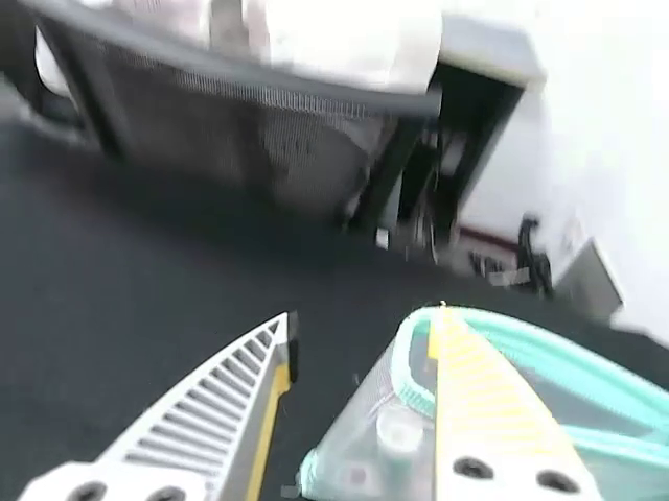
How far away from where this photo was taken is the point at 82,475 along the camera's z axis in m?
0.07

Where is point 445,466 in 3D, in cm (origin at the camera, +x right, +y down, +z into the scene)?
(1.9, 3.5, 7.6)

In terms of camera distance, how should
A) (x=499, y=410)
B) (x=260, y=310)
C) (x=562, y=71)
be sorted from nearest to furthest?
(x=499, y=410) → (x=260, y=310) → (x=562, y=71)

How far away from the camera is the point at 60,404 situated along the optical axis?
0.32m

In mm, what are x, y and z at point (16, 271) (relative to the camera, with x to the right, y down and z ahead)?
(-252, 22, 391)

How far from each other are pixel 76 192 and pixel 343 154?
0.982 feet

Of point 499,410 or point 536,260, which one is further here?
point 536,260

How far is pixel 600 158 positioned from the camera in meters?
1.57

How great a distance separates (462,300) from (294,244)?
0.18 m

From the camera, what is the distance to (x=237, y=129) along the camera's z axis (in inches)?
22.12

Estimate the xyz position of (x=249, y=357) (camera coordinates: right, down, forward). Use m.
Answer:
(-0.017, 0.026, 0.109)

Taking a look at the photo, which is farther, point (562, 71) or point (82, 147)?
point (562, 71)

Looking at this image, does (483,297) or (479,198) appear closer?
(483,297)

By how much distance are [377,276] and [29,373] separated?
1.020 ft

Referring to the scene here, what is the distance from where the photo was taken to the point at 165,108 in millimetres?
559

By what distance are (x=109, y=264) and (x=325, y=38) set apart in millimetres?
332

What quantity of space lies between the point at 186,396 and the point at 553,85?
6.070 feet

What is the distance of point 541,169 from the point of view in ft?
5.83

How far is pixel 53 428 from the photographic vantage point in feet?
1.01

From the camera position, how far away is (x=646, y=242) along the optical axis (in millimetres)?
1255

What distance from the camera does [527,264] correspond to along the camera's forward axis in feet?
5.81

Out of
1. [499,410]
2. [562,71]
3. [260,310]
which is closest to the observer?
[499,410]

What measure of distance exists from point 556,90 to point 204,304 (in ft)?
5.39
